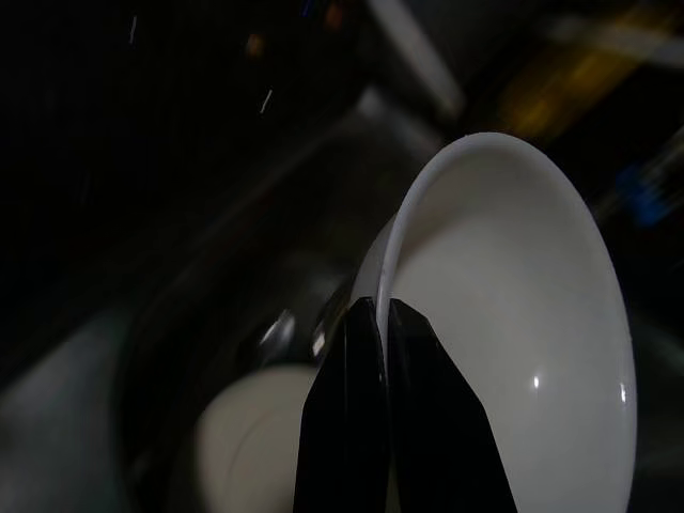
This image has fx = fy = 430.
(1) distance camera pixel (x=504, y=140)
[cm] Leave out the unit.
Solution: 12.9
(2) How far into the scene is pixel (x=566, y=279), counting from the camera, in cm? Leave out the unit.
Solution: 17.6
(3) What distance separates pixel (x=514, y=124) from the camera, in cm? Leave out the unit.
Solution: 42.4
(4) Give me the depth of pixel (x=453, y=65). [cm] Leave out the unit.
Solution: 36.4
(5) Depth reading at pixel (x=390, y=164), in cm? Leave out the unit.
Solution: 39.3
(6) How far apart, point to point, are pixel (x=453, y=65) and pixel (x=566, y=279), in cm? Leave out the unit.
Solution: 25.0
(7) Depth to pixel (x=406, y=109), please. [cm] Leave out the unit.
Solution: 39.1
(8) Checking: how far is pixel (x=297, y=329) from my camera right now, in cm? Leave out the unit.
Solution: 40.6
